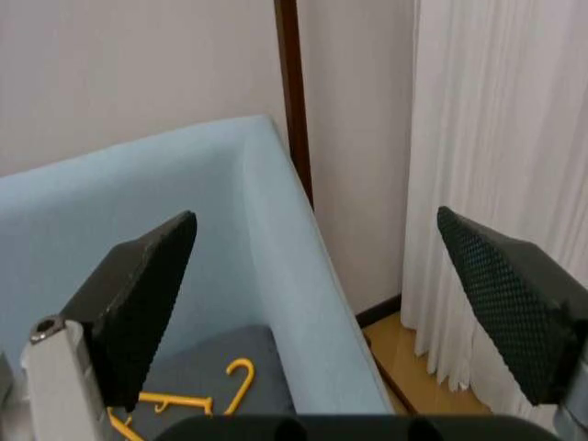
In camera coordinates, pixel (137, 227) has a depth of 62.1 cm.
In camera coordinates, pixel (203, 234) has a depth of 67.0 cm.
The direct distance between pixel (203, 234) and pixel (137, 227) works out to 13.5 cm.
